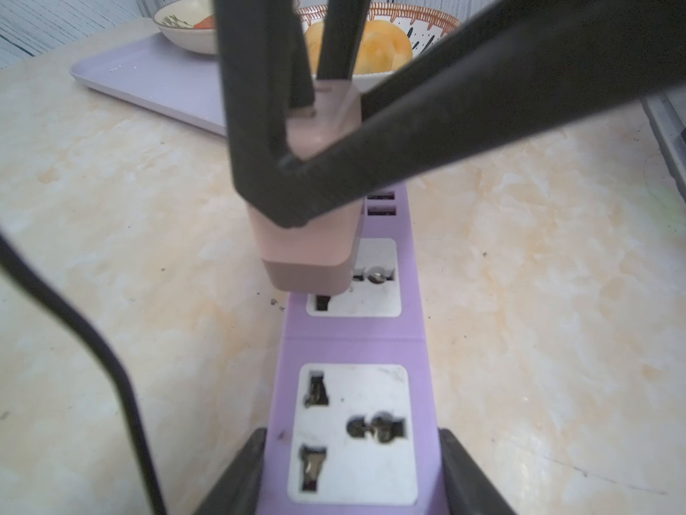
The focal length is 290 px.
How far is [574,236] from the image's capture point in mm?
165

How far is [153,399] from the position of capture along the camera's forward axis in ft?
0.361

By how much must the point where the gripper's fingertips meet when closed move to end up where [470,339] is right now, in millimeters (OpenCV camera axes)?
(57, -19, 33)

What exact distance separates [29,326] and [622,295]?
28.1 cm

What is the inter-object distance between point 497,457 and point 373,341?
63mm

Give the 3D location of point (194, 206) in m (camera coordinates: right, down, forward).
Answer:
(-0.092, -0.029, 0.178)

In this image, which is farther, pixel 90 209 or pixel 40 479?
pixel 90 209

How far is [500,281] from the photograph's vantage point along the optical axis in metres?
0.146

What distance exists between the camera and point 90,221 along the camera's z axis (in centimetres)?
17.0

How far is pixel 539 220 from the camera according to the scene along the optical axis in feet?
0.566

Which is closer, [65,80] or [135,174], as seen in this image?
[135,174]

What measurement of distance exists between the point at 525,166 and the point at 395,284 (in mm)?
167

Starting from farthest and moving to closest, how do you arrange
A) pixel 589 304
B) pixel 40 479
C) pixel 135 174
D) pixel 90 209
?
pixel 135 174, pixel 90 209, pixel 589 304, pixel 40 479

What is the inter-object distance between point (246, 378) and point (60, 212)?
0.164m

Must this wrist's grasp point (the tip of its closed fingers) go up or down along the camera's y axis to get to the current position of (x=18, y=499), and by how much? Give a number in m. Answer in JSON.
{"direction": "down", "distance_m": 0.022}

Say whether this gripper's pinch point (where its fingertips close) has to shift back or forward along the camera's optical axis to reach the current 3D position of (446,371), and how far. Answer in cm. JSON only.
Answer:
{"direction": "forward", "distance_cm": 2.4}

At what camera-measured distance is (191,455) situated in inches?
3.89

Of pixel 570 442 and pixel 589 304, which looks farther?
pixel 589 304

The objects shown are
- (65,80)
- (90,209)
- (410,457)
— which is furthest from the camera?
(65,80)

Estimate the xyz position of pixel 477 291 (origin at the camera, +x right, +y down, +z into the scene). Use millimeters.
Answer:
(66, 16, 142)

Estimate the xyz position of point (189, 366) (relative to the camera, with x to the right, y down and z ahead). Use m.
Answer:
(-0.064, 0.043, 0.118)

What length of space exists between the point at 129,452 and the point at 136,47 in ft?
1.320

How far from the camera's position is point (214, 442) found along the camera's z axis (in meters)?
0.101

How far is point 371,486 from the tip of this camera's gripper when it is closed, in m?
0.028

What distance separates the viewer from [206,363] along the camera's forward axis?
0.119 m

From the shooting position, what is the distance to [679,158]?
0.206 metres

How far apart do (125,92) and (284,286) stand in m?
0.283
